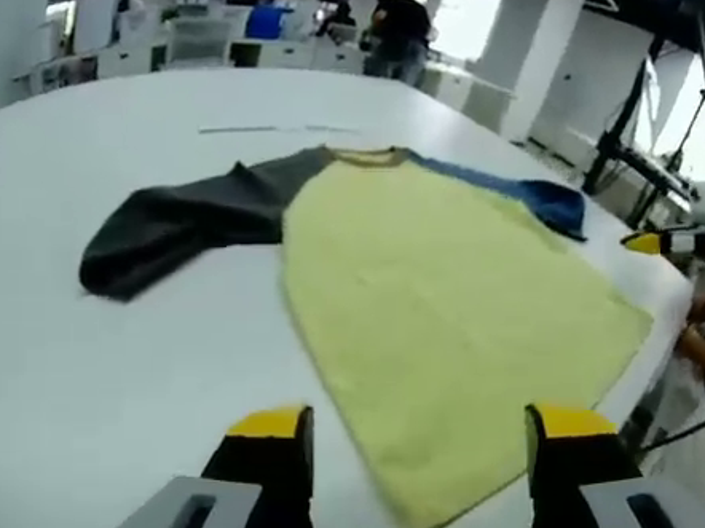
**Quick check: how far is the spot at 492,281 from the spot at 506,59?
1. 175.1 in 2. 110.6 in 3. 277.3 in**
1

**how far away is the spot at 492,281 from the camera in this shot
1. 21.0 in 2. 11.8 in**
2

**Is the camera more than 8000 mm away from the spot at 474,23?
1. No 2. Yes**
1

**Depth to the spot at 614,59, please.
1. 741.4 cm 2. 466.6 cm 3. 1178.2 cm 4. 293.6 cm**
4

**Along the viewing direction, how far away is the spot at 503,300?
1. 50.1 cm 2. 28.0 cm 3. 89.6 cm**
2

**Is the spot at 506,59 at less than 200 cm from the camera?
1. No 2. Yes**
1

